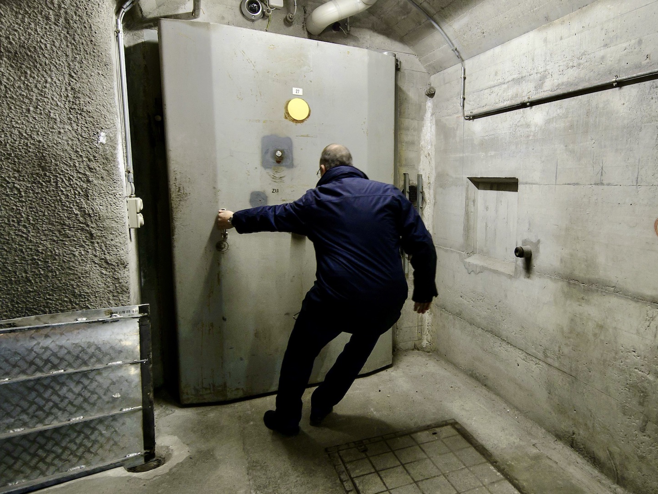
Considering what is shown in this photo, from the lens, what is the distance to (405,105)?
304 cm

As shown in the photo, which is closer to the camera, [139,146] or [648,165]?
[648,165]

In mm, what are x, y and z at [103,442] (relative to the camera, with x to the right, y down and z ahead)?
(-983, 852, 1788)

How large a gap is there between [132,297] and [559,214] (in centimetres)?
216

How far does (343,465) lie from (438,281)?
1602 mm

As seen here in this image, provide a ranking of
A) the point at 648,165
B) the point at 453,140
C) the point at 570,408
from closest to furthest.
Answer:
the point at 648,165, the point at 570,408, the point at 453,140

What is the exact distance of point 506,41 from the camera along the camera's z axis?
7.79 feet

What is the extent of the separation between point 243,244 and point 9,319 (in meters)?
1.11

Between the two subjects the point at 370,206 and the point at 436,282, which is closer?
the point at 370,206

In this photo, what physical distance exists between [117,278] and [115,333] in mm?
234

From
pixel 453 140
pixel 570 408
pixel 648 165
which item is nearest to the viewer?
pixel 648 165

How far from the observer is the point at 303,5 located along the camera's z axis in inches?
107

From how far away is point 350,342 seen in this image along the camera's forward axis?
2139 millimetres

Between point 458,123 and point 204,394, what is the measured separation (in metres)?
2.41

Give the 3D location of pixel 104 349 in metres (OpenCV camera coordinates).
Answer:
(-0.96, 0.44, 1.75)

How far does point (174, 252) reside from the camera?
226 cm

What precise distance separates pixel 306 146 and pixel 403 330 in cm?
165

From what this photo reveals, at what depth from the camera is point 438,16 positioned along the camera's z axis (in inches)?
104

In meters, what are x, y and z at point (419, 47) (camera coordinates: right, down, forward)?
(0.66, -1.46, 2.97)

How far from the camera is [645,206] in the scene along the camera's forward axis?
5.52ft

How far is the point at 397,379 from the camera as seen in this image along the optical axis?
278cm

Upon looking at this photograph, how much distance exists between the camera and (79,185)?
166 cm

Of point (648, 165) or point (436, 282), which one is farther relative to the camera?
point (436, 282)
